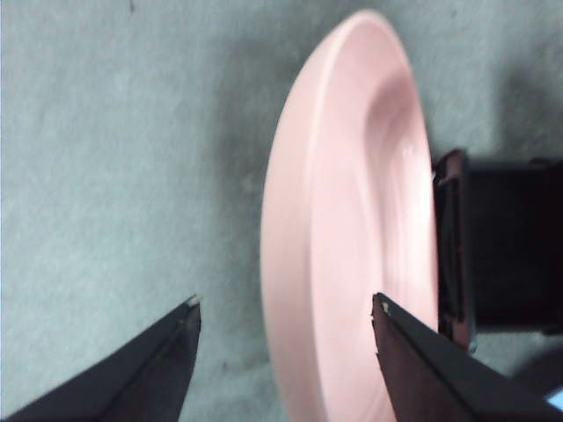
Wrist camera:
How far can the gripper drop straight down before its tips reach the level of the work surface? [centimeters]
15.8 cm.

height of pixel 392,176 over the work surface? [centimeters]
2.4 cm.

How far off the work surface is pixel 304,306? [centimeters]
14.9 cm.

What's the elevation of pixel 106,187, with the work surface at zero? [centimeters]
0.0 cm.

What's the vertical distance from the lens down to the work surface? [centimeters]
28.3 cm.

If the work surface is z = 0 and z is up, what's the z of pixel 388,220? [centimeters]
2.1 cm.

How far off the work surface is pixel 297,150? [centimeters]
14.3 cm.

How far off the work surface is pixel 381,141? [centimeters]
3.2 cm.

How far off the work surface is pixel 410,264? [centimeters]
2.0 cm.

